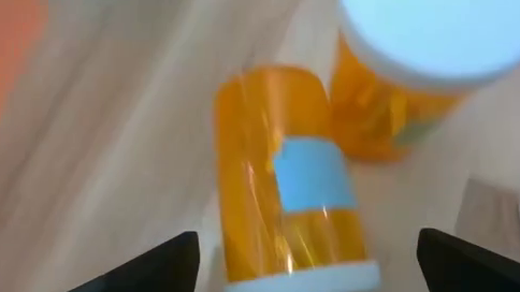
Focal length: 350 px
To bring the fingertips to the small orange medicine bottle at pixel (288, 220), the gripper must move 7 mm to the left, 17 mm up and 18 mm back.
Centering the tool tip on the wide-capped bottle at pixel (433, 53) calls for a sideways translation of 22 mm to the right.
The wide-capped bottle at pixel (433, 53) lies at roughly 70 mm from the camera.
